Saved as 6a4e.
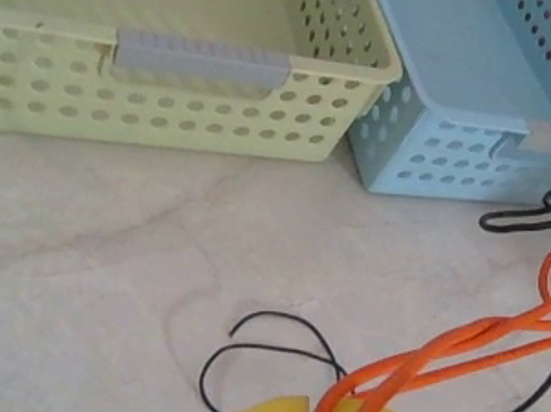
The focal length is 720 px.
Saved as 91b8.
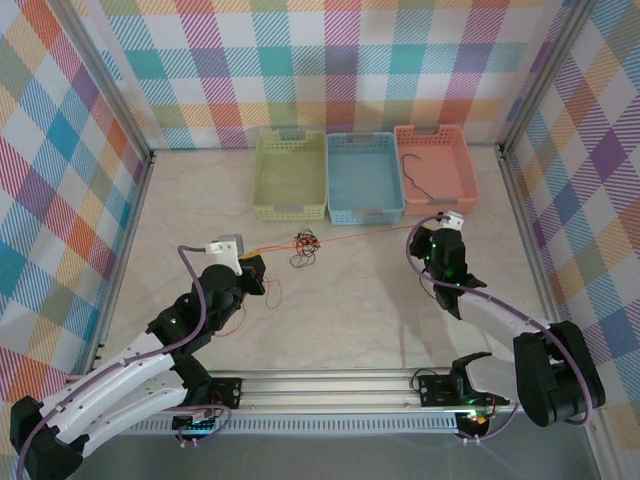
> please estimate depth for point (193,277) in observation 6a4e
13.5 inches.
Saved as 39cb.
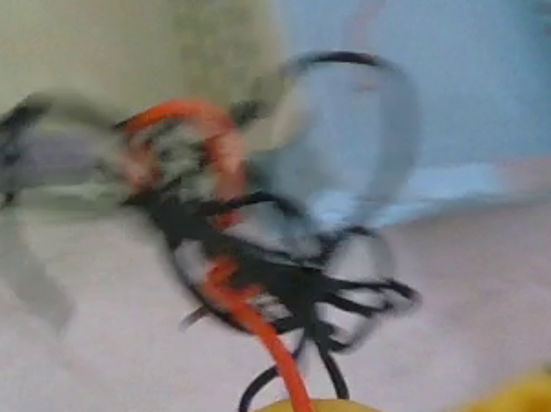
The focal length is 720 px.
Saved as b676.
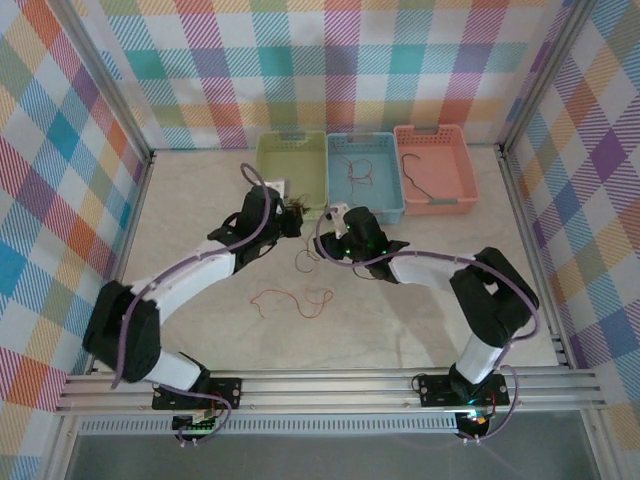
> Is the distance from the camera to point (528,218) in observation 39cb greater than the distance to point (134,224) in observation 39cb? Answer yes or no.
Yes.
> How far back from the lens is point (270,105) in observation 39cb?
9.5 inches.
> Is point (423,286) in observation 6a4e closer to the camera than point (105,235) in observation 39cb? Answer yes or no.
No.
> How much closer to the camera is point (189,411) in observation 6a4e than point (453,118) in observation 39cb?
2.0 inches.
